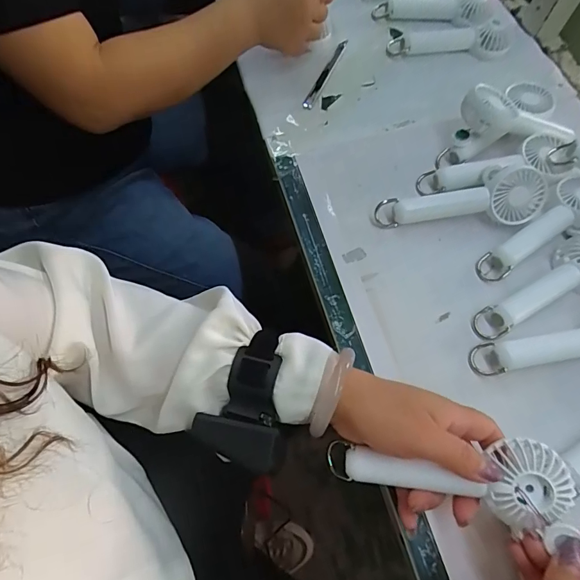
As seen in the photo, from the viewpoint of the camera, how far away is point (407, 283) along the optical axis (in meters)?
0.407

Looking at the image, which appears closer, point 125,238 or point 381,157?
point 381,157

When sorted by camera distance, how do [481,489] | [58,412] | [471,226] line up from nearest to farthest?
[58,412] → [481,489] → [471,226]

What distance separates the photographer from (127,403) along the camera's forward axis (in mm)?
337

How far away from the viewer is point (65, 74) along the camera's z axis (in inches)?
14.86

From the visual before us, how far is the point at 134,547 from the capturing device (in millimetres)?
232

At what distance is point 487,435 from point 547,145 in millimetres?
335

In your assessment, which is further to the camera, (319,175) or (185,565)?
(319,175)

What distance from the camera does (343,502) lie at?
3.185 feet

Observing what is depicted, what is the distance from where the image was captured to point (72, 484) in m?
0.203

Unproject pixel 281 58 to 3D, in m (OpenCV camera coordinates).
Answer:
(-0.010, -0.289, 0.518)

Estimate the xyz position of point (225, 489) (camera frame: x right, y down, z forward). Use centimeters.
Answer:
(-6.0, 18.7, 38.8)

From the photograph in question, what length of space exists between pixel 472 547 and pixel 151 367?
278mm

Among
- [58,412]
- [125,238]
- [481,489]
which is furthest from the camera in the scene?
[125,238]

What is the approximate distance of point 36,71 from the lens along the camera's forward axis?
37.5cm

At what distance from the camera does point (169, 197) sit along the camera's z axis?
69.5 centimetres

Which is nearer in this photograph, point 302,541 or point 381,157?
point 381,157

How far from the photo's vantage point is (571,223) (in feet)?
1.376

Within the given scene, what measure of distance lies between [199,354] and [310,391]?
86mm

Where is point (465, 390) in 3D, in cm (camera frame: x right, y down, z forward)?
(15.2, 8.7, 35.9)

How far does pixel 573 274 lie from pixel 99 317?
0.421 metres

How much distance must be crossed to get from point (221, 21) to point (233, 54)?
0.125 feet

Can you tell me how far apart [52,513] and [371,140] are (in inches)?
17.78
